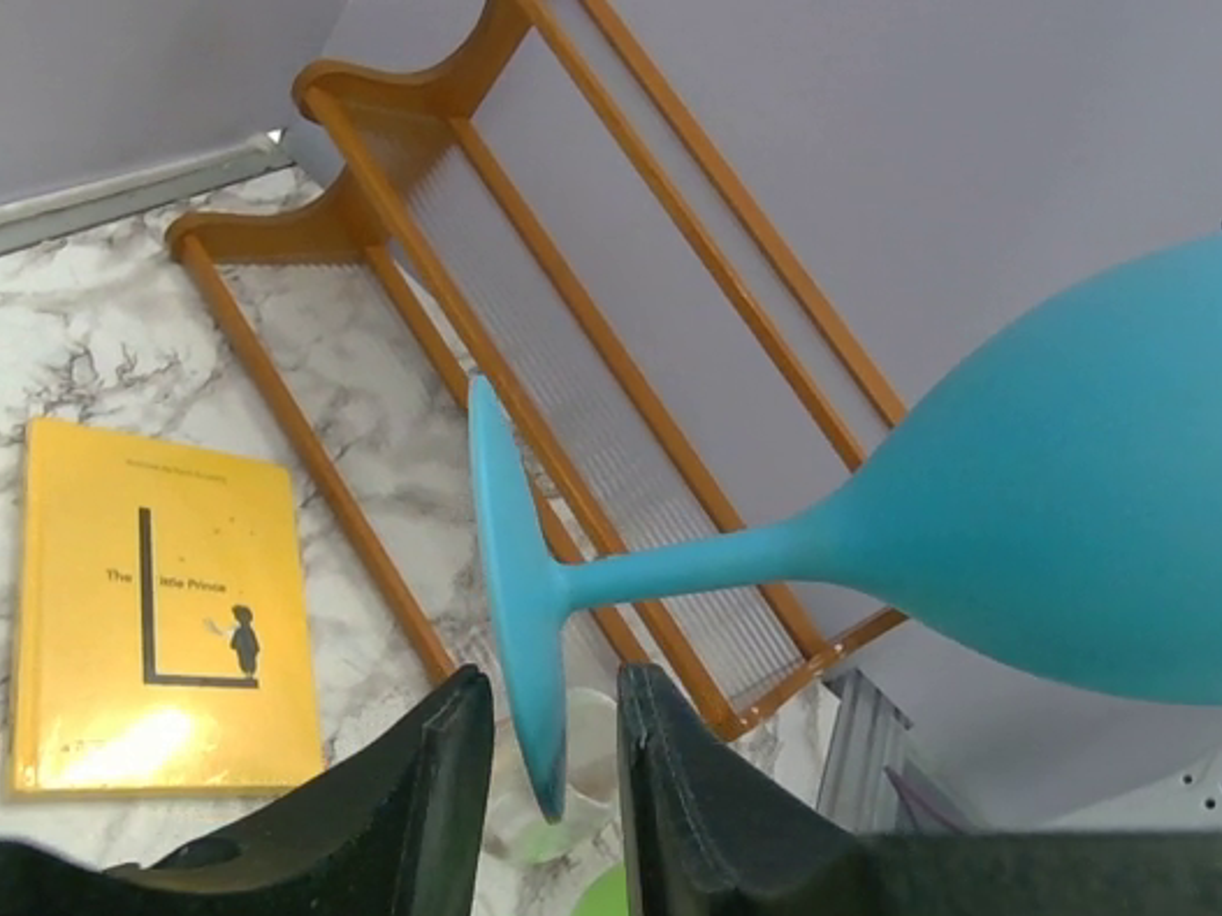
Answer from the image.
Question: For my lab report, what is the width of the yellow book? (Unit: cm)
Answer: 14.5

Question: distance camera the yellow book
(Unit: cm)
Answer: 47.6

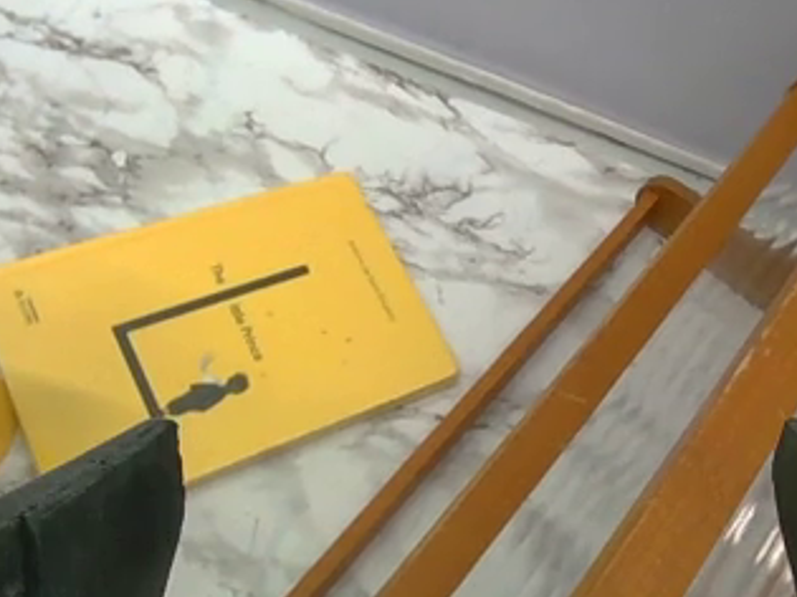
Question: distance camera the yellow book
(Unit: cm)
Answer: 53.7

